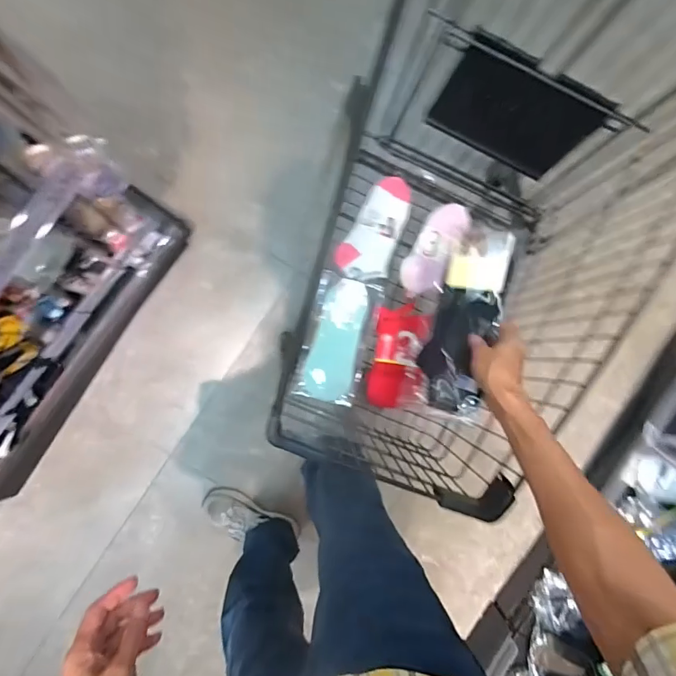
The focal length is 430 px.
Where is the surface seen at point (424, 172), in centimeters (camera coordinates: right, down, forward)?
(16.4, -31.4, 82.0)

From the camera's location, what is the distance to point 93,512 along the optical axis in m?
1.211

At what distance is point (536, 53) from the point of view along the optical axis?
543 mm

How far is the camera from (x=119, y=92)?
1086mm

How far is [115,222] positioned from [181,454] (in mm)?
651

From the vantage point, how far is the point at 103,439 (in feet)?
3.824

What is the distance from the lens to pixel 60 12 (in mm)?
968

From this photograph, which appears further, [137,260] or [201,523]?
[201,523]

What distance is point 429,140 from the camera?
776 millimetres

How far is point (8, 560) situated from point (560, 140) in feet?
5.237

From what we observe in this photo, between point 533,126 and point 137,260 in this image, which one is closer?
point 533,126

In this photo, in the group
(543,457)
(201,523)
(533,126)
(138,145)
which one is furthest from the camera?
(201,523)

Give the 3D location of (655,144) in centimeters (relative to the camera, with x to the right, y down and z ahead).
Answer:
(44.0, -26.8, 59.8)

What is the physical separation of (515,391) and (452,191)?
1.654 ft

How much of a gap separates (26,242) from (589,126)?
0.756m

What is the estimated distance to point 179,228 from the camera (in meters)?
1.020

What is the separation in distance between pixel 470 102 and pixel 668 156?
10.91 inches

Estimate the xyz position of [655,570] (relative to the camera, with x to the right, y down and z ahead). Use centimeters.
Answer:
(24.4, 17.9, 33.3)

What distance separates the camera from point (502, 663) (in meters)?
1.169

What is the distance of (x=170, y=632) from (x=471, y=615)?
87.9 cm

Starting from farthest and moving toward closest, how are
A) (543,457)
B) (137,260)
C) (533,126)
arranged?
(137,260), (533,126), (543,457)

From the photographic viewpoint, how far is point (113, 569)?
3.868 ft

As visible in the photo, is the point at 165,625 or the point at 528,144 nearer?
the point at 528,144
